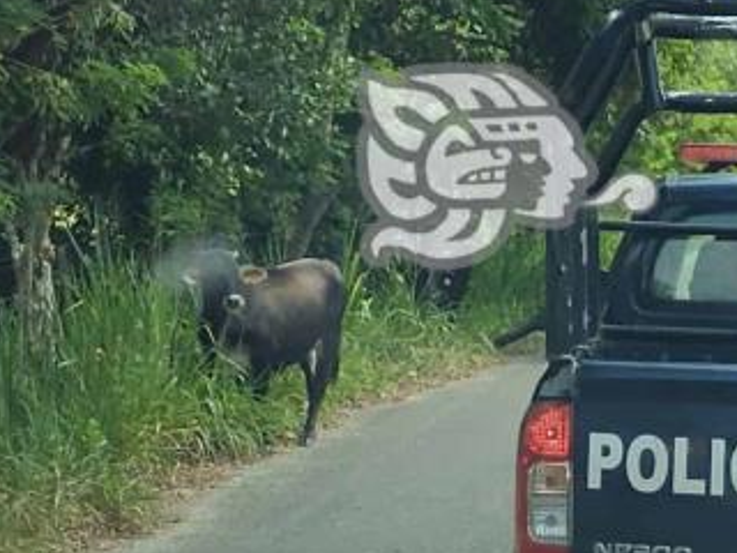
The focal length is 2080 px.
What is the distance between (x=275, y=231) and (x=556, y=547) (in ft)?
38.4

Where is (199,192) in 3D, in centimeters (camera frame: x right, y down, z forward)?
(-112, -56, 1393)

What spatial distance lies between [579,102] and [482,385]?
36.2ft

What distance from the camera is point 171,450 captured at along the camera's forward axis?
1175cm

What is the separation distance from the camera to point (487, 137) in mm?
17964

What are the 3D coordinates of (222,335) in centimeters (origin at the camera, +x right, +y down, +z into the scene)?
(-90, 36, 1298)

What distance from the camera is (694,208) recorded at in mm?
6880

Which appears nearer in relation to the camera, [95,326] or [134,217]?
[95,326]

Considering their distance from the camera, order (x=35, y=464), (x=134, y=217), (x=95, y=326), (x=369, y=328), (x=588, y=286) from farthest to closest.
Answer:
(x=369, y=328) → (x=134, y=217) → (x=95, y=326) → (x=35, y=464) → (x=588, y=286)

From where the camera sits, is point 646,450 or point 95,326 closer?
point 646,450

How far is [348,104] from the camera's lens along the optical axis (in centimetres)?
1482

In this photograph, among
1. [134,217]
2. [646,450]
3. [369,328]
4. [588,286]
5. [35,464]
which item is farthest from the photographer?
[369,328]

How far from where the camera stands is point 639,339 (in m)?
6.48

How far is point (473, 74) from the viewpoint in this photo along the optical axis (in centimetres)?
1780

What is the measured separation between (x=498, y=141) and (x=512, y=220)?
2522 mm

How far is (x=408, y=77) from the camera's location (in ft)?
56.3

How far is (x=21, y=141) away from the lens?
1204cm

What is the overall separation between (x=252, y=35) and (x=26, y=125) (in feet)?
6.09

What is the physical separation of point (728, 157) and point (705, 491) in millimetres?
2356

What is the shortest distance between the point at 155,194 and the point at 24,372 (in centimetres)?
290

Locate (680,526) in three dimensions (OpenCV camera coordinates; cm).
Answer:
(77, 61, 512)

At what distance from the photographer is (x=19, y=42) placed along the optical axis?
10.9 meters

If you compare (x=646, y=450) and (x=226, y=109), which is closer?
(x=646, y=450)
